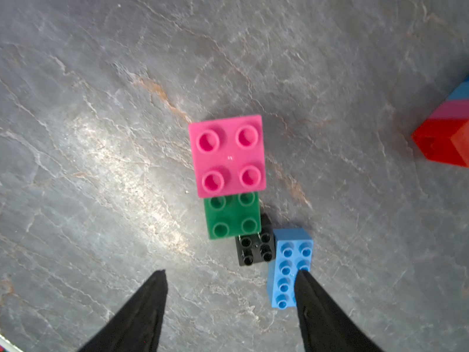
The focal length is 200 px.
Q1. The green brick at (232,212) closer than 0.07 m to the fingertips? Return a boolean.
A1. True

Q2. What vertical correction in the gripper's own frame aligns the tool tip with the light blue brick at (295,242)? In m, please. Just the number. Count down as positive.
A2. 0.036

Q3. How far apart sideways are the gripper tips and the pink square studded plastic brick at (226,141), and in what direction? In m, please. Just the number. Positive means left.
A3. 0.002

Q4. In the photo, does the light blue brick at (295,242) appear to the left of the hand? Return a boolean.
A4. False

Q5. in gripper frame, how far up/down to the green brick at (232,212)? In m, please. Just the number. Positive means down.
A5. -0.020

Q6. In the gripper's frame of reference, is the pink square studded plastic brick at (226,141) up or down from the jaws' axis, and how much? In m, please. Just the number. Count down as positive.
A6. -0.061

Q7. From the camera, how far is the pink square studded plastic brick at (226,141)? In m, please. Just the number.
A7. 0.083

